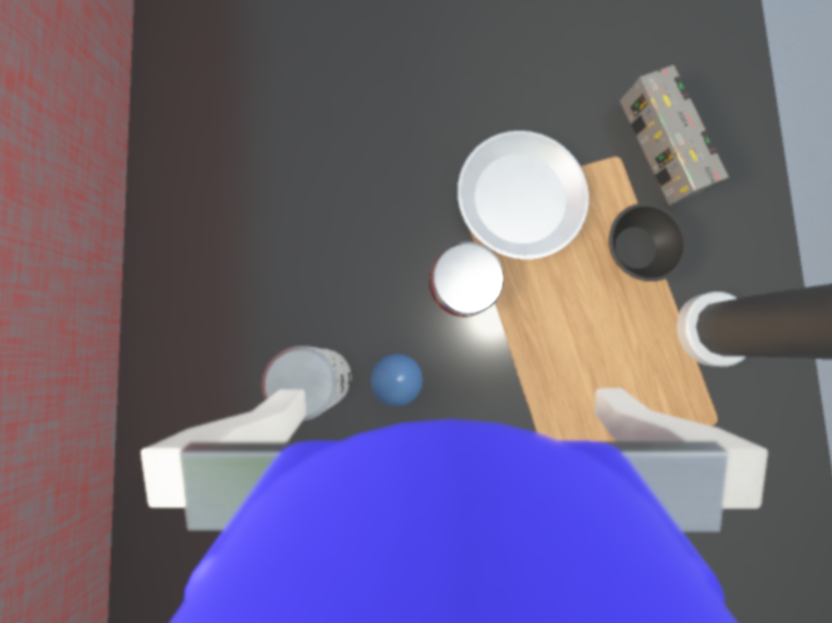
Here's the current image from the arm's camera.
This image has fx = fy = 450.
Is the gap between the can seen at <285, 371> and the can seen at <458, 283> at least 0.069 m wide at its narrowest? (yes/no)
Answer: yes
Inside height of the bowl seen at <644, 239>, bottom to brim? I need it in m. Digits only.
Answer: 0.028
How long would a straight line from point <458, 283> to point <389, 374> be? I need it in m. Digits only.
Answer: 0.127
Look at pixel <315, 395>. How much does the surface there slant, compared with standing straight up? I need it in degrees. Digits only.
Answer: 90
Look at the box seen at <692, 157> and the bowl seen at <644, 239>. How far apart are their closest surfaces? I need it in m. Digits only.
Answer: 0.031
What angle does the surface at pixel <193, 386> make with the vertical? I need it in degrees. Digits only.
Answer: 90
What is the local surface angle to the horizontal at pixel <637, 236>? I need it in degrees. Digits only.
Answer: 1
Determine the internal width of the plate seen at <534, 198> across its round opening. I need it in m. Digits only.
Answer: 0.155
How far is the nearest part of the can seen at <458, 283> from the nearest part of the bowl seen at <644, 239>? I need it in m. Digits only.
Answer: 0.130
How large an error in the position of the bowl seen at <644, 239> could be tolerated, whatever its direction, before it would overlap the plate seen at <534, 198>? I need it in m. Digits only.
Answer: 0.032
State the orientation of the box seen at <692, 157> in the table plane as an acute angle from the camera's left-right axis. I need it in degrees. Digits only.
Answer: 68
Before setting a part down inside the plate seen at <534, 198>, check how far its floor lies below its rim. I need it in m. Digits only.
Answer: 0.015
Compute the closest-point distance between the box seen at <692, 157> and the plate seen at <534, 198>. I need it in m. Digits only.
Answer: 0.099
